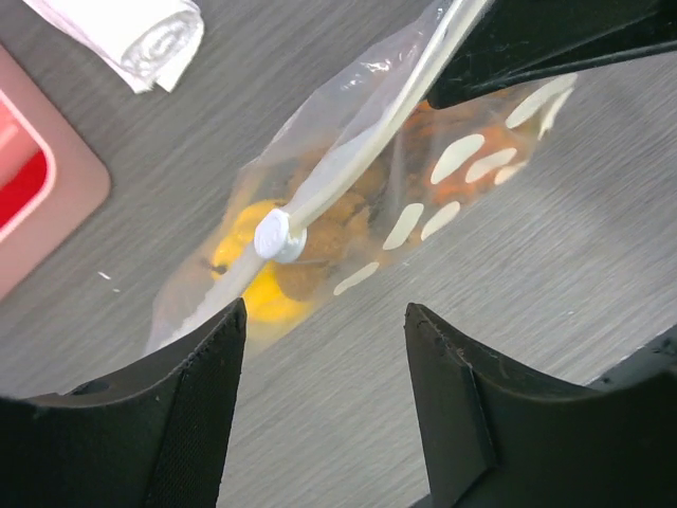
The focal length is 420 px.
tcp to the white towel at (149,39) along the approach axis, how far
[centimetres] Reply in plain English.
25.3 cm ahead.
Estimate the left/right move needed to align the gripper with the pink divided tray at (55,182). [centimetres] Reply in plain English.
Should be 20.0 cm left.
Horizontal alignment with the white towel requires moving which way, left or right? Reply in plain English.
Looks like left.
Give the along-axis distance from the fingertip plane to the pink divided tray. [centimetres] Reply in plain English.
The pink divided tray is 15.1 cm ahead.
